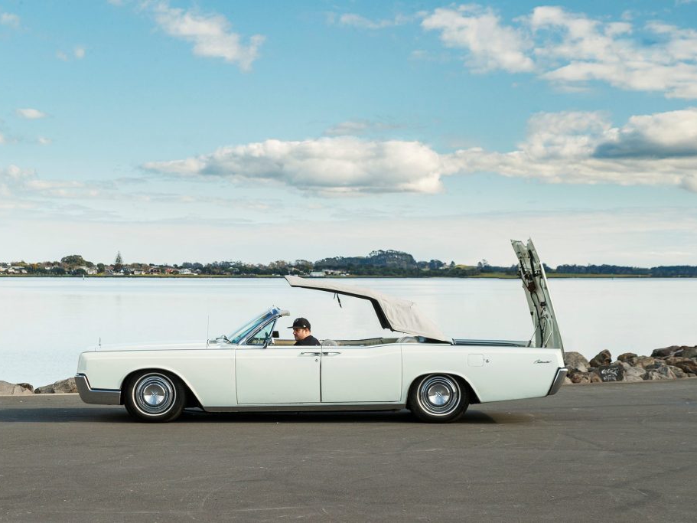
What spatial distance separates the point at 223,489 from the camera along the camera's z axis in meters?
7.55

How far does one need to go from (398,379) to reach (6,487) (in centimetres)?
496

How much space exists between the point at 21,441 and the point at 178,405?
6.25 ft

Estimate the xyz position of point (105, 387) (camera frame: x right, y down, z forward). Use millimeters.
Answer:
(-2885, 1498, 11229)

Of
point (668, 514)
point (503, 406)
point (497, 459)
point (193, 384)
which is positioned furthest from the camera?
point (503, 406)

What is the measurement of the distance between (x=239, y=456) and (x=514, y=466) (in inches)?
101

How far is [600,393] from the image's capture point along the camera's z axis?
49.8ft

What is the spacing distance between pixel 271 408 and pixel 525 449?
3.13m

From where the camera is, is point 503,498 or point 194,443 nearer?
point 503,498

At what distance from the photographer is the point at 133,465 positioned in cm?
859

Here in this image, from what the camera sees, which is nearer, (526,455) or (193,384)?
(526,455)

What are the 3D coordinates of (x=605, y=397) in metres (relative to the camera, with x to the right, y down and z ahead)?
(3.93, 2.07, 14.60)

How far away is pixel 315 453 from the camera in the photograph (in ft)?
30.3

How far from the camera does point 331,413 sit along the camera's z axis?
12.4 metres

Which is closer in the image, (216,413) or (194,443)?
(194,443)

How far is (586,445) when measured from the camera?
9.85 m

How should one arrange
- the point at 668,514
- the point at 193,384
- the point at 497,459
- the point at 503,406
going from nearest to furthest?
the point at 668,514
the point at 497,459
the point at 193,384
the point at 503,406

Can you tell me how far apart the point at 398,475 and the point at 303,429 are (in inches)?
112

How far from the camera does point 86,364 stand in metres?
11.3

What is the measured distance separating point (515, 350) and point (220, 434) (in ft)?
12.0

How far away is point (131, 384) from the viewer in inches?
445

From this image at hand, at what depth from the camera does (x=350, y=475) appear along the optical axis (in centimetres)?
817

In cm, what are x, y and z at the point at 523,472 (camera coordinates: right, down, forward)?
(153, 184, 834)
